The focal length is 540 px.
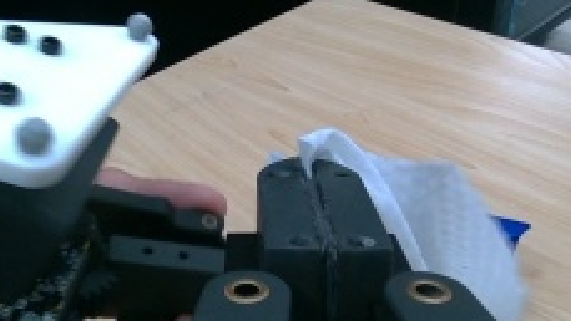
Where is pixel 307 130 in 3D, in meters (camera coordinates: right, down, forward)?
(0.017, -0.023, 0.424)

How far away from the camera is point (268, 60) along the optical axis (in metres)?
0.522

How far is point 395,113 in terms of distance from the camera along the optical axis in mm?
432

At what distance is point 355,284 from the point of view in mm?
79

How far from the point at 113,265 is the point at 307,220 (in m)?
0.078

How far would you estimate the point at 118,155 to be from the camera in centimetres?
41.7

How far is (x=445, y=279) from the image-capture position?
2.99 inches

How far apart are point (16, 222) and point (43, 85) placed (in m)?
0.028

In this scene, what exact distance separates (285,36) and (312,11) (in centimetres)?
6.5

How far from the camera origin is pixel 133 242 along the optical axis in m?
0.152

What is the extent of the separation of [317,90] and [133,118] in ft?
0.525

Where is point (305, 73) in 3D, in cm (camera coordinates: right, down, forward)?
(1.7, -7.9, 49.5)

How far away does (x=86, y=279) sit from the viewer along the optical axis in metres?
0.140

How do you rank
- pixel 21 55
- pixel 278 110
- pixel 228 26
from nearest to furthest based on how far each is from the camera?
pixel 21 55, pixel 278 110, pixel 228 26

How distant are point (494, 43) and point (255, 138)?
25.0 cm

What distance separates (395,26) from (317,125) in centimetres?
18.9

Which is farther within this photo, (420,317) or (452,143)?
(452,143)

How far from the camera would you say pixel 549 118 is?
41.1cm

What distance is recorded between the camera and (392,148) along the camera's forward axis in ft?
1.304

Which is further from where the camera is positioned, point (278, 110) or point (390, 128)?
point (278, 110)

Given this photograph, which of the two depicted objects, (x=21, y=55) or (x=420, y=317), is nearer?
(x=420, y=317)

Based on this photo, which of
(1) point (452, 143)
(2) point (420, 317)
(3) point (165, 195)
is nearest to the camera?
(2) point (420, 317)

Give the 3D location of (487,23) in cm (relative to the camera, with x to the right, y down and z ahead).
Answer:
(51.9, -35.3, 142.7)
